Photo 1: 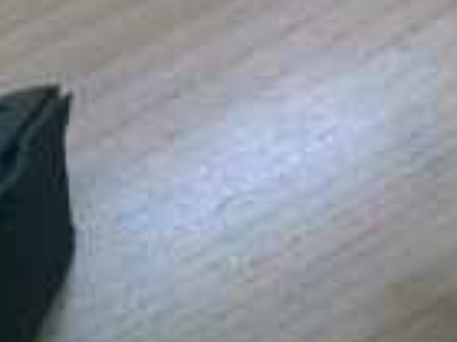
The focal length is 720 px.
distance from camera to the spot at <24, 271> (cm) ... 8
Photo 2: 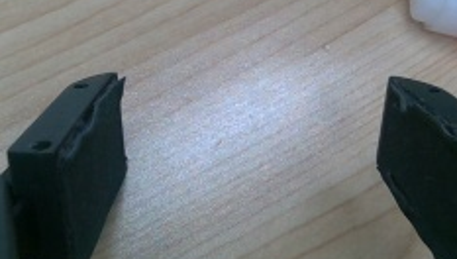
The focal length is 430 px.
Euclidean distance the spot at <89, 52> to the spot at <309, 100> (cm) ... 6
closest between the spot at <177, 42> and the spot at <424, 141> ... spot at <424, 141>
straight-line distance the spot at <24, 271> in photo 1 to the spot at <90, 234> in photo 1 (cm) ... 3
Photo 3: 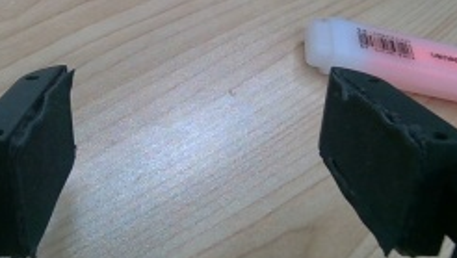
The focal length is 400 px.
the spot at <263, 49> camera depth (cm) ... 17
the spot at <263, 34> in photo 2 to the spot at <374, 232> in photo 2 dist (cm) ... 7
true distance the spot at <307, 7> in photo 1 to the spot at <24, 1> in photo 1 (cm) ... 5
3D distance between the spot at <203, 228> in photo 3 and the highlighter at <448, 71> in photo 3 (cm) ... 12
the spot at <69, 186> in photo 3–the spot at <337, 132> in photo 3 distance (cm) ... 8
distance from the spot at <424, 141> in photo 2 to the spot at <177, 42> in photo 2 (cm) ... 7
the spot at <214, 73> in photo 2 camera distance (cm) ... 12
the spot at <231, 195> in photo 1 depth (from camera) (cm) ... 11
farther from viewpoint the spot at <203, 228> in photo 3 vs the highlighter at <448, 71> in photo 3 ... highlighter at <448, 71> in photo 3
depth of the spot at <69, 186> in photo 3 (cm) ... 12
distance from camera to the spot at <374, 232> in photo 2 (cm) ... 11
